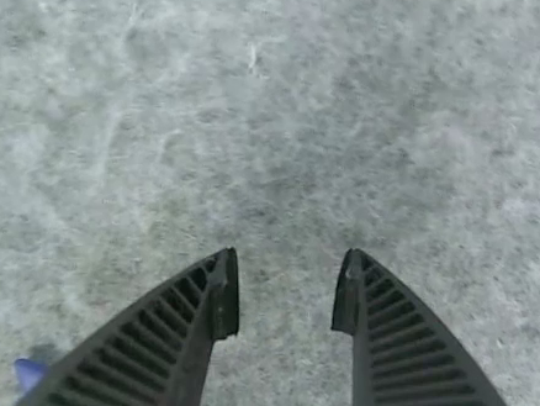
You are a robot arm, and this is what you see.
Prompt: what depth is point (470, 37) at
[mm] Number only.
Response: 193

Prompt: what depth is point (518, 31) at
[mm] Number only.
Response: 195

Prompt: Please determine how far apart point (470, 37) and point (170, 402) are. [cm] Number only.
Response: 16.1

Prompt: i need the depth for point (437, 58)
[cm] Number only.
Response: 19.1

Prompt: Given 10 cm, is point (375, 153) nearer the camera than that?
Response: No

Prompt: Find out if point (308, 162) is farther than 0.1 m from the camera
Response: Yes

